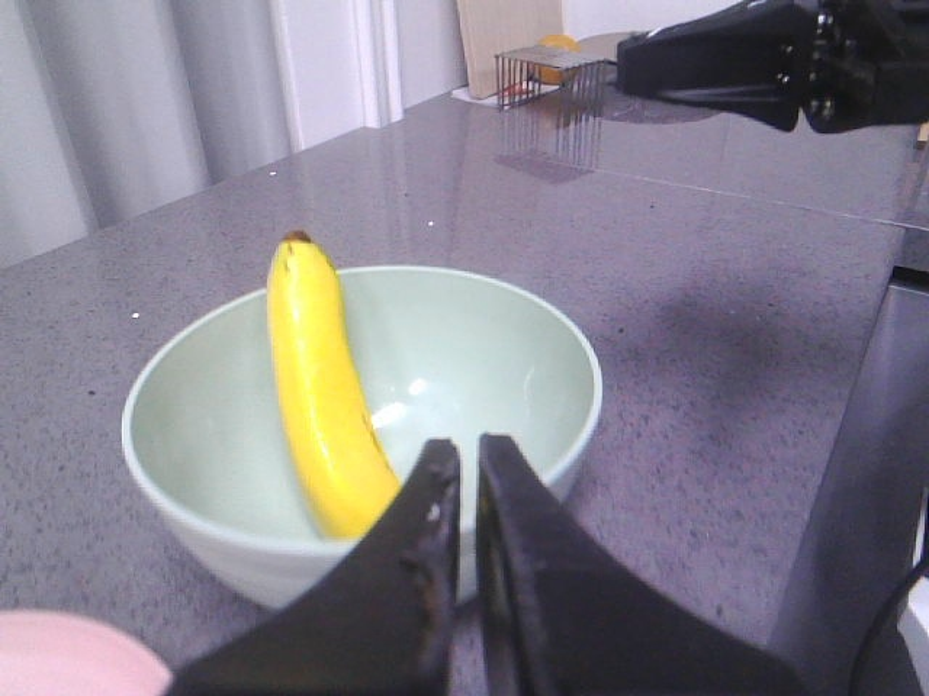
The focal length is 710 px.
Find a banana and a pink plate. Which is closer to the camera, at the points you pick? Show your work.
Banana: pixel (350, 482), depth ≈ 31.5 cm
Pink plate: pixel (55, 653), depth ≈ 27.5 cm
Compare the depths: 27.5 < 31.5
Closer to the camera: pink plate
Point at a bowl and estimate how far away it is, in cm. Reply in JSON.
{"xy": [462, 355], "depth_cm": 39.2}
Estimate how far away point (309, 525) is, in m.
0.34
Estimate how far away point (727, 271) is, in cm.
59.0
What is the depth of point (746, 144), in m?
0.87
